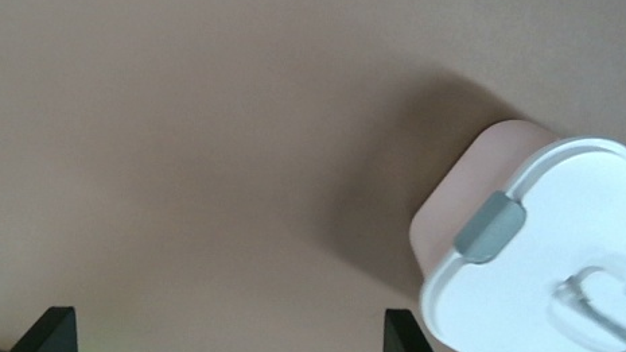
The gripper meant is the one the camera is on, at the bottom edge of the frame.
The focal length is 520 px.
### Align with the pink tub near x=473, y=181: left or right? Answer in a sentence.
Compared with the jaws, the pink tub is off to the right.

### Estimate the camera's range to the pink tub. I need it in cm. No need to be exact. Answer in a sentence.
The pink tub has a depth from the camera of 51cm.

